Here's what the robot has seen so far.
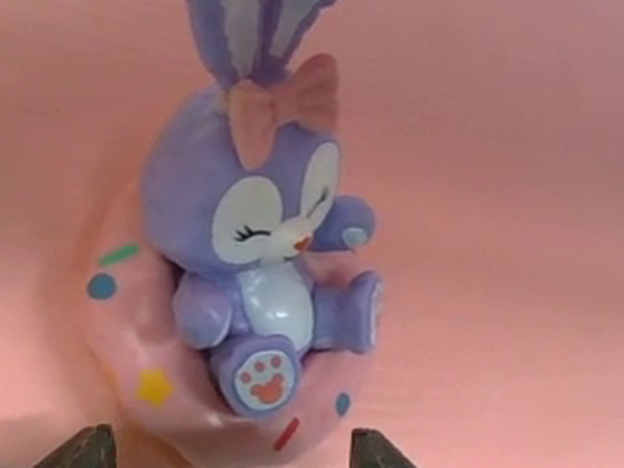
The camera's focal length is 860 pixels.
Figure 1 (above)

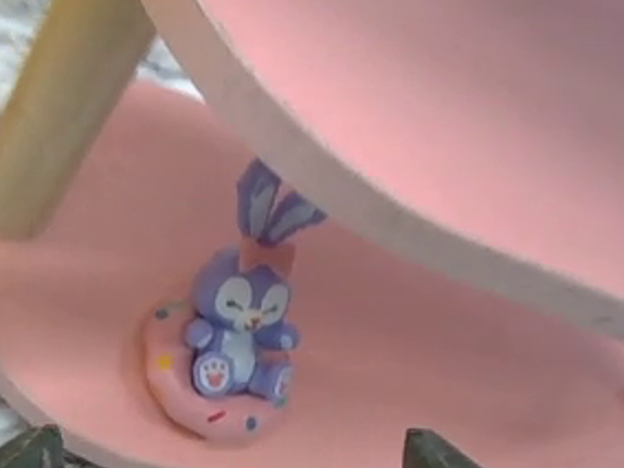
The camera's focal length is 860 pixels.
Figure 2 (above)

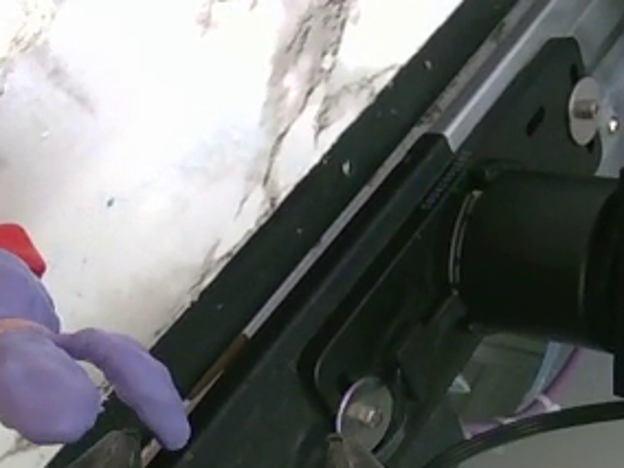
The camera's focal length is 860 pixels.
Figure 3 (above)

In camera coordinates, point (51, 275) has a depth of 22 centimetres.
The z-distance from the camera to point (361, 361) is 31 centimetres.
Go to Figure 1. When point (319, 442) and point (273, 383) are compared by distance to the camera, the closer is point (273, 383).
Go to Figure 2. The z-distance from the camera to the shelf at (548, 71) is 24 centimetres.
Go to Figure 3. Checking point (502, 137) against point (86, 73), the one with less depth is point (86, 73).
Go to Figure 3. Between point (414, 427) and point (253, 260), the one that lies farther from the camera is point (414, 427).
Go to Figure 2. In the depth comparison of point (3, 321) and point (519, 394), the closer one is point (3, 321).
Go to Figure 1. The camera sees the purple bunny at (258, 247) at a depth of 14 centimetres.
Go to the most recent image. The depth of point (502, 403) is 40 centimetres.
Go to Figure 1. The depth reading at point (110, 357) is 15 centimetres.
